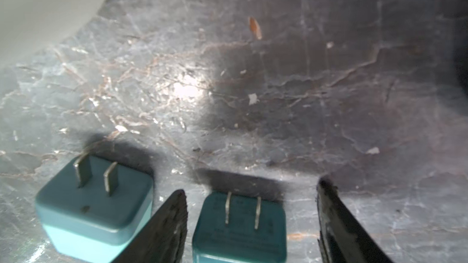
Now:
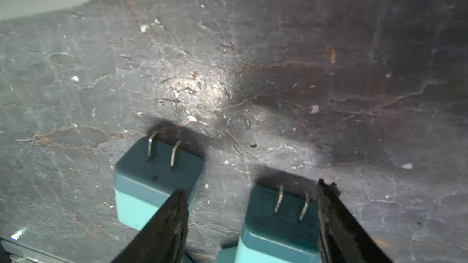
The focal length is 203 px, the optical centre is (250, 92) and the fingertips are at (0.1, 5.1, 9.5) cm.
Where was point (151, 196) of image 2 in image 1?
[85, 229]
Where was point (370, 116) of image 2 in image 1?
[318, 98]
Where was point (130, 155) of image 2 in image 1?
[55, 183]
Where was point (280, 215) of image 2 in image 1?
[234, 225]
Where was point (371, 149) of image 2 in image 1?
[328, 137]
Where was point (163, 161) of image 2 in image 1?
[99, 183]
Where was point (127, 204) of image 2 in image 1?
[65, 238]
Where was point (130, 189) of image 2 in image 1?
[61, 223]
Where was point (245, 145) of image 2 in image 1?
[187, 150]
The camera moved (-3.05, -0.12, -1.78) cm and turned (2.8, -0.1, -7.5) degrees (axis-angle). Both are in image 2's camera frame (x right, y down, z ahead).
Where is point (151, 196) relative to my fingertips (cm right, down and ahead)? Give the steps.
In image 1: (85, 229)
Lens distortion: small
With the camera's turn undone = (85, 229) rotated by (-2.8, 0.1, 7.5) degrees = (63, 220)
Parallax in x = 63 - 151 = -88 px
Pixels from centre = 63 - 250 = -187 px
Depth = (focal length · move right - pixels from centre · move ahead) / parallax = (203 · (-3.05) - (-187) · (-1.78)) / (-88) = (-619.15 - 332.86) / (-88) = -952.01 / (-88) = 10.8 cm
Right of the camera ≈ -5.3 cm
Down from the camera ≈ 5.2 cm
Offset = (right, down, depth) - fingertips = (-5.3, 5.2, 10.8) - (0.1, 5.1, 9.5) = (-5.4, 0.1, 1.3) cm
Would the fingertips close on that exact spot? no
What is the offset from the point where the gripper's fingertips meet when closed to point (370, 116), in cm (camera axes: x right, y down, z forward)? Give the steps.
In image 1: (318, 98)
Lens distortion: small
With the camera's turn undone = (318, 98) rotated by (-2.8, 0.1, 7.5) degrees = (317, 117)
Parallax in x = 317 - 370 = -53 px
Pixels from centre = 317 - 250 = 67 px
Depth = (focal length · move right - pixels from centre · move ahead) / parallax = (203 · (-3.05) - 67 · (-1.78)) / (-53) = (-619.15 - (-119.26)) / (-53) = -499.89 / (-53) = 9.4 cm
Right of the camera = (x - centre x) · depth / focal length = (370 - 250) · 9.4 / 203 = 5.6 cm
Down from the camera = (y - centre y) · depth / focal length = (116 - 92) · 9.4 / 203 = 1.1 cm
Offset = (right, down, depth) - fingertips = (5.6, 1.1, 9.4) - (0.1, 5.1, 9.5) = (5.5, -4.0, -0.1) cm
Would the fingertips close on that exact spot? no
